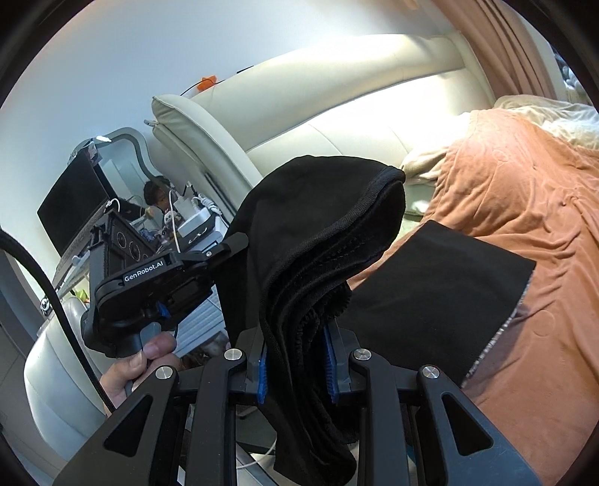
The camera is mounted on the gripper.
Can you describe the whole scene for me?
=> This is a bedroom with a cream padded headboard and a peach-coloured cover on the bed. In the foreground, black gripper jaws hold a bunch of dark fabric, with another dark piece lying on the bed. On the left, a hand holds a second gripper device, and behind it are a dark screen, a mirror and some cluttered items.
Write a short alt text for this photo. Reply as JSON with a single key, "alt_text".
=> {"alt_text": "Gripper jaws holding folded black fabric beside a bed with a cream headboard and peach bedding"}
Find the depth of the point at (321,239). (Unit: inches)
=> The camera is 3.1 inches from the point at (321,239).
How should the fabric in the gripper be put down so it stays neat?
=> Lower it gently, keeping the folds together, then release.
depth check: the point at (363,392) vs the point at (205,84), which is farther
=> Farther: the point at (205,84)
